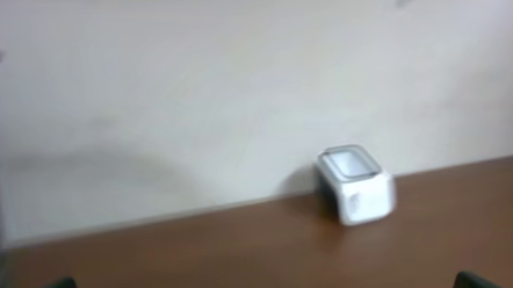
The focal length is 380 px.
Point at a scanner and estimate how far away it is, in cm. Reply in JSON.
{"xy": [356, 184], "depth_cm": 56.7}
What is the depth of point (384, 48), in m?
0.668
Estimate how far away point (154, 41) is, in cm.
55.7
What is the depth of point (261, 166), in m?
0.669
